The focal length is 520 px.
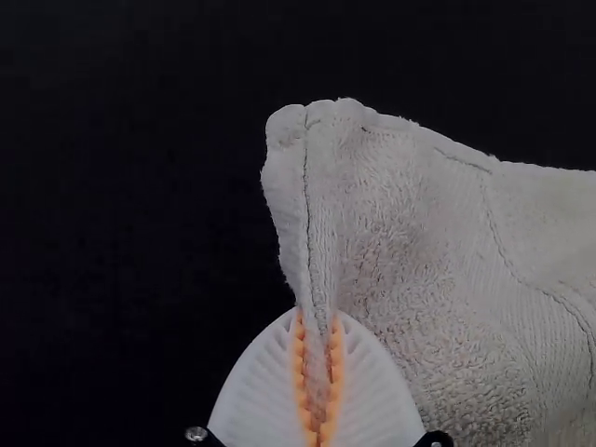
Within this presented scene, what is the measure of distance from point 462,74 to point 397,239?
10.5 centimetres

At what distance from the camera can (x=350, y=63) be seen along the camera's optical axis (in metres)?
0.25

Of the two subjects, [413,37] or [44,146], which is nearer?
[44,146]

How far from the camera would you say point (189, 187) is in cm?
21.0

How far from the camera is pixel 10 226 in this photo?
7.70 inches

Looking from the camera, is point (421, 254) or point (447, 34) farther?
point (447, 34)

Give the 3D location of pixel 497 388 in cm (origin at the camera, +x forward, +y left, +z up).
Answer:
(19.5, -7.4, -6.5)

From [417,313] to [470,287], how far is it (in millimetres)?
28

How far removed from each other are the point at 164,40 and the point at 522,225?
215mm

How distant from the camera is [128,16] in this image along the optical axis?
0.27 m

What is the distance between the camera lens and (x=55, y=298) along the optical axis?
18.1 centimetres

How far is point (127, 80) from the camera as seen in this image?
242 mm

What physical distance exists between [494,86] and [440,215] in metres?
0.08

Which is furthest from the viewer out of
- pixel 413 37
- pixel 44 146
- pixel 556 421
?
pixel 413 37

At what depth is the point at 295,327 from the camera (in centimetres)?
17.3

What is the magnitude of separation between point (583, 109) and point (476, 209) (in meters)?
0.10

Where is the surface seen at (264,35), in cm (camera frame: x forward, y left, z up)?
(26.2, 3.1, 10.8)

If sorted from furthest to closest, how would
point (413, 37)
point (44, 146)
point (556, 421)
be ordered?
point (413, 37), point (44, 146), point (556, 421)

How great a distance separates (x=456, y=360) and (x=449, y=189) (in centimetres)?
8.2

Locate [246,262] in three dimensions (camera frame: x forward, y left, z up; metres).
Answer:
(0.194, 0.028, -0.011)

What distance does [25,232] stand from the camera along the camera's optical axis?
0.20 metres

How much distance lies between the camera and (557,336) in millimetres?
205
